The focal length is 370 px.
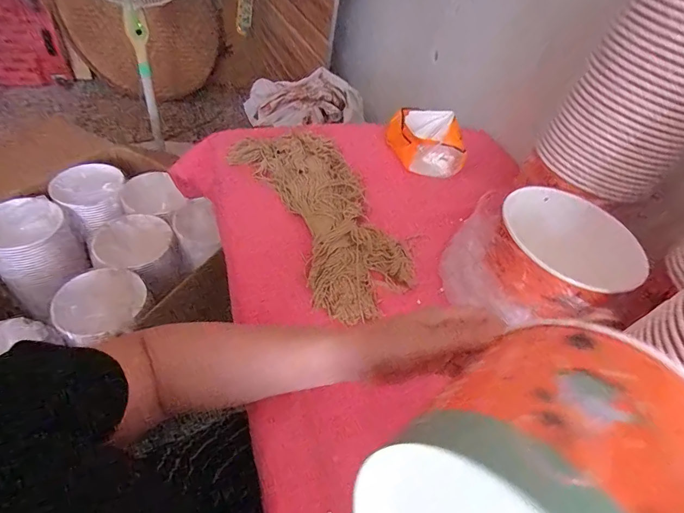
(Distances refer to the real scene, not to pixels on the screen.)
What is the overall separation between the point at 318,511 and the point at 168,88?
2454 mm

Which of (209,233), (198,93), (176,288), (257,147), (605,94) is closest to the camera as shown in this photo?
(605,94)

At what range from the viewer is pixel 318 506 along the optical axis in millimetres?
322

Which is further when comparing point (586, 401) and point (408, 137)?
point (408, 137)

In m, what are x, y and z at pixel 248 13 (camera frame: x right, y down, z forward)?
(-0.513, -1.329, 2.041)

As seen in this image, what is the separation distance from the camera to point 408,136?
0.700 meters

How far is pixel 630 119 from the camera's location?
45.5cm

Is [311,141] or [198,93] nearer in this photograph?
[311,141]

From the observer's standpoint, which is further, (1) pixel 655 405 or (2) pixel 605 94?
(2) pixel 605 94

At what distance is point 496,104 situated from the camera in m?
1.306

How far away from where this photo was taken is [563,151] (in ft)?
1.643

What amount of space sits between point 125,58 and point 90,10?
7.49 inches

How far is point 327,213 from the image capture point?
0.528 metres

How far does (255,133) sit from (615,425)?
2.113 ft

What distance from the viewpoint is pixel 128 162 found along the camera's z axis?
3.770 feet

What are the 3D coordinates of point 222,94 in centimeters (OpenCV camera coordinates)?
(-75.7, -102.1, 235.3)

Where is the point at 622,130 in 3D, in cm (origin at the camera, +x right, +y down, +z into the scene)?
(34.9, -15.7, 46.5)

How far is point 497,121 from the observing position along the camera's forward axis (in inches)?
52.85

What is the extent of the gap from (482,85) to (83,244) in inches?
50.08

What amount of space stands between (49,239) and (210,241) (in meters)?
0.354

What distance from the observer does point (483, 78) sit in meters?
1.243

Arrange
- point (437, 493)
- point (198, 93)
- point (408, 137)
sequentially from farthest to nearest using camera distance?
point (198, 93) → point (408, 137) → point (437, 493)

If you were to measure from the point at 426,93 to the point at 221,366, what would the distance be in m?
1.184
